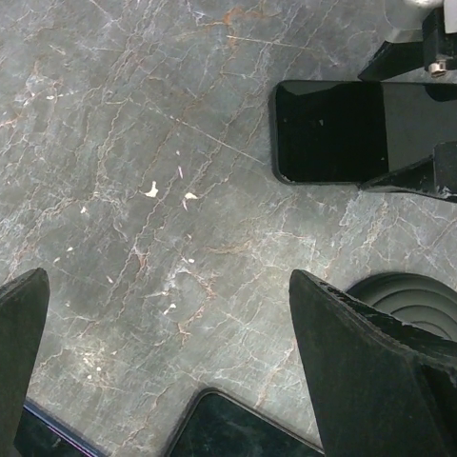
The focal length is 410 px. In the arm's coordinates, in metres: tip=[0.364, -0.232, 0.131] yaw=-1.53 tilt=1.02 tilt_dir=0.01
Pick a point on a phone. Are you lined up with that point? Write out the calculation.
Phone: at (223, 428)
Where the gripper would land, going straight down: (160, 284)
Gap right in the image ≈ 0.039 m
Gap up in the image ≈ -0.090 m
Image right, in the arm's axes = (cos(yaw), sin(yaw)) = (cos(-1.53), sin(-1.53)) = (0.041, -0.999)
Image up, in the arm's axes = (-sin(yaw), cos(yaw)) = (0.999, 0.041)
Move = gap right × image right + gap up × image up = 0.039 × (0.041, -0.999) + (-0.090) × (0.999, 0.041) = (-0.088, -0.043) m
Target = tip + move = (0.364, -0.232) + (-0.088, -0.043) = (0.276, -0.275) m
Length of the move = √((-0.088)² + (-0.043)²) = 0.098 m
Lined up (within 0.02 m)? 0.098 ≥ 0.02, so no
